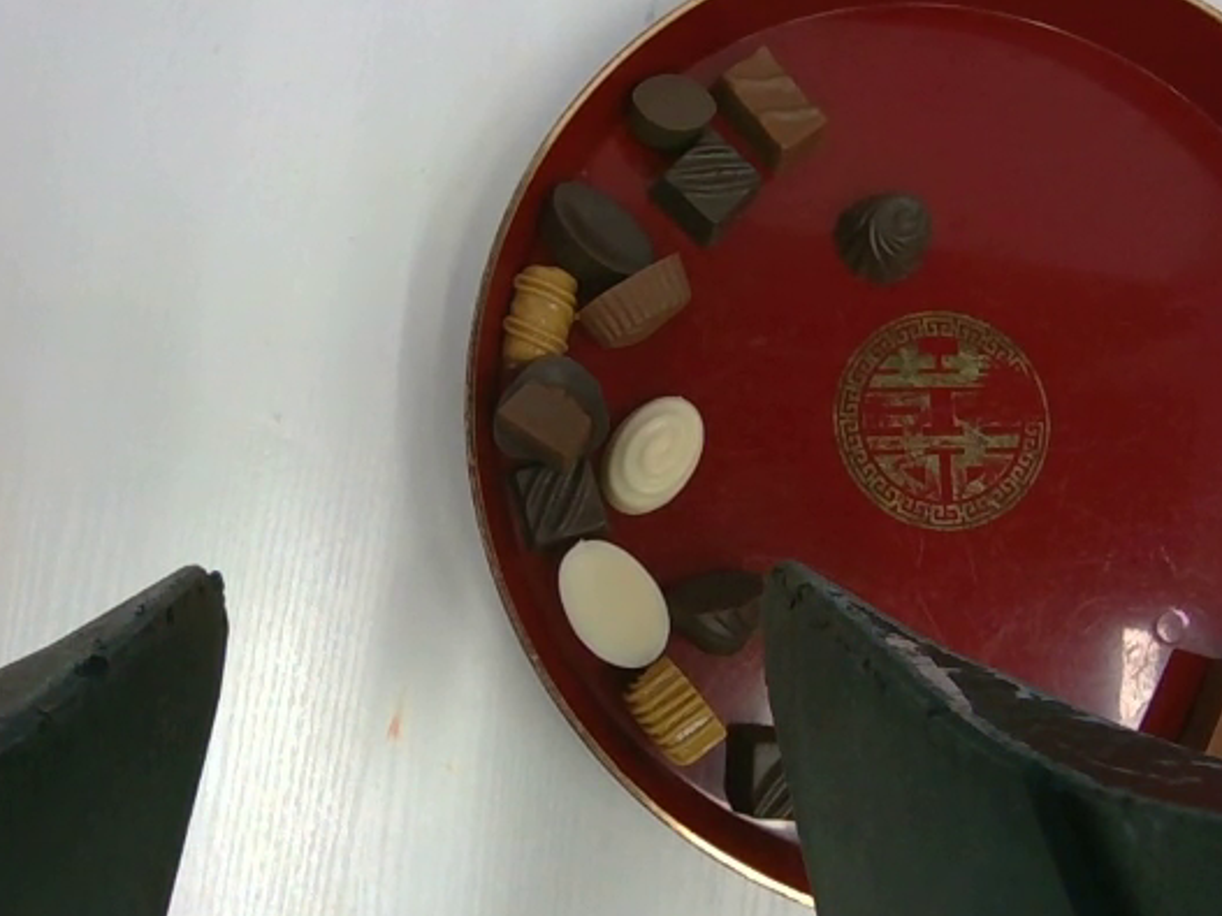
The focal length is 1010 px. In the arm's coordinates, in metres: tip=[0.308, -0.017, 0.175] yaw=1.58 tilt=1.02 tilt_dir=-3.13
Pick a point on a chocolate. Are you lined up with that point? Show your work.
Chocolate: pixel (708, 186)
Going straight down, the gripper lands at: (490, 589)
Gap right in the image ~ 0.067 m
Gap up in the image ~ 0.123 m
Image right, in the arm's axes = (cos(yaw), sin(yaw)) = (cos(1.58), sin(1.58)) = (-0.009, 1.000)
Image up, in the arm's axes = (-sin(yaw), cos(yaw)) = (-1.000, -0.009)
Move = gap right * image right + gap up * image up = 0.067 * (-0.009, 1.000) + 0.123 * (-1.000, -0.009) = (-0.124, 0.066) m
Goal = tip + move = (0.308, -0.017) + (-0.124, 0.066) = (0.184, 0.049) m
Distance to move = sqrt((-0.124)**2 + 0.066**2) = 0.140 m
Lined up (within 0.02 m)? 0.140 >= 0.02, so no
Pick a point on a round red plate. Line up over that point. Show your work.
Round red plate: pixel (1193, 490)
Going straight down, the gripper lands at: (490, 589)
Gap right in the image ~ 0.225 m
Gap up in the image ~ 0.031 m
Image right, in the arm's axes = (cos(yaw), sin(yaw)) = (cos(1.58), sin(1.58)) = (-0.009, 1.000)
Image up, in the arm's axes = (-sin(yaw), cos(yaw)) = (-1.000, -0.009)
Move = gap right * image right + gap up * image up = 0.225 * (-0.009, 1.000) + 0.031 * (-1.000, -0.009) = (-0.033, 0.225) m
Goal = tip + move = (0.308, -0.017) + (-0.033, 0.225) = (0.275, 0.208) m
Distance to move = sqrt((-0.033)**2 + 0.225**2) = 0.227 m
Lined up before the move (within 0.02 m)? 0.227 >= 0.02, so no
